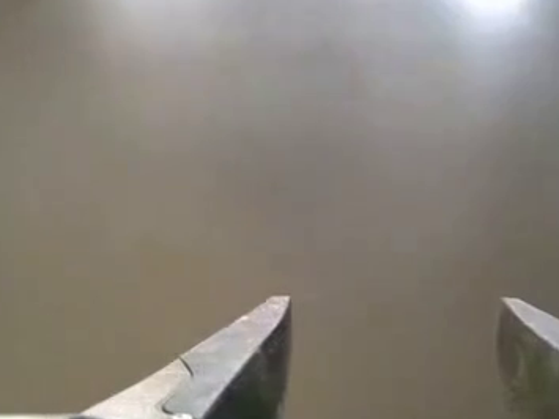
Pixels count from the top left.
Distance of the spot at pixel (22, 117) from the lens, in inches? 14.7
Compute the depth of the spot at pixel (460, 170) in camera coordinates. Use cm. 30.7
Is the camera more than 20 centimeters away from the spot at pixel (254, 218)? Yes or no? yes
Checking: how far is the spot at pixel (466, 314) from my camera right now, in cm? 26.3
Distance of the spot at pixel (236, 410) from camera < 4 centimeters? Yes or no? no
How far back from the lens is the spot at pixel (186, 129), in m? 0.350
